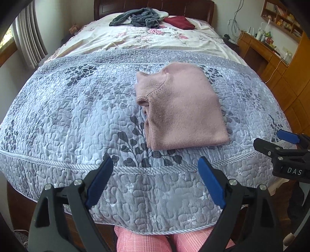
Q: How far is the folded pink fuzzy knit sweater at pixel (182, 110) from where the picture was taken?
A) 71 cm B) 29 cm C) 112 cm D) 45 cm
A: B
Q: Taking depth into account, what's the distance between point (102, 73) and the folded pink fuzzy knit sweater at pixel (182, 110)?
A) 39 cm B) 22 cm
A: A
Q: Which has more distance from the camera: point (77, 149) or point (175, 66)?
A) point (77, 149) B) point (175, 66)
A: B
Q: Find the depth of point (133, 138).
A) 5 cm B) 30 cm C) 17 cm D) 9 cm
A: B
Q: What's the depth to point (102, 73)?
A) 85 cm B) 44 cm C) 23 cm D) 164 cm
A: B
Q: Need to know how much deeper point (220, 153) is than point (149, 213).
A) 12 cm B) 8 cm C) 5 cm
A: B
